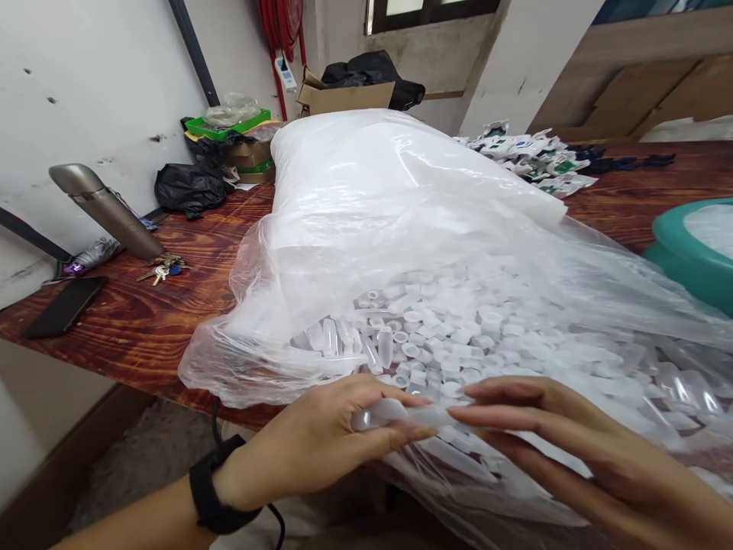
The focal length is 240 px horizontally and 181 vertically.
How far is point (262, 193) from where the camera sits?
2.355 ft

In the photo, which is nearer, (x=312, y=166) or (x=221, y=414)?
(x=221, y=414)

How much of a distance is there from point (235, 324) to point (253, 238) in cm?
16.7

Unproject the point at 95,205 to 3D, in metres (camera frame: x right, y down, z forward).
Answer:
(-0.482, -0.169, 0.320)

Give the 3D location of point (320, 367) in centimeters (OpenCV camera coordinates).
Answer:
(-5.3, 13.9, 27.1)

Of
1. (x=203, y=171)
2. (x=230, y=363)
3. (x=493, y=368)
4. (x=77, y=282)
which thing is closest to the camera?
(x=230, y=363)

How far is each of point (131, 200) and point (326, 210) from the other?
593 millimetres

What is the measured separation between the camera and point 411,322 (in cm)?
34.5

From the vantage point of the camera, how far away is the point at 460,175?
0.41m

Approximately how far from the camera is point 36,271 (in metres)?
0.35

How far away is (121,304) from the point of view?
1.131 ft

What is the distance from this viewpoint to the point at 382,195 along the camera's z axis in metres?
0.40

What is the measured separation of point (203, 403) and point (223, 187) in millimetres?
744

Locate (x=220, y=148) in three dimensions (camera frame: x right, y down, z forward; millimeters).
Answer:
(-421, -496, 618)

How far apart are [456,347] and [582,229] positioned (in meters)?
0.29

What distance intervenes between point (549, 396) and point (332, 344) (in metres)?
0.20

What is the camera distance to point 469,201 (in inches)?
13.55

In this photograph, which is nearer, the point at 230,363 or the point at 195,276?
the point at 230,363

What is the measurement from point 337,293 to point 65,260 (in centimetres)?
62.3

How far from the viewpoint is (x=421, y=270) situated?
0.39m

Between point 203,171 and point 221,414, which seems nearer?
point 221,414

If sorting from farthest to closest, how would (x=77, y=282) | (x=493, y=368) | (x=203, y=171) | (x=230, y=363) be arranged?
(x=203, y=171) > (x=77, y=282) > (x=493, y=368) > (x=230, y=363)

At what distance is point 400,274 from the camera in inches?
15.71
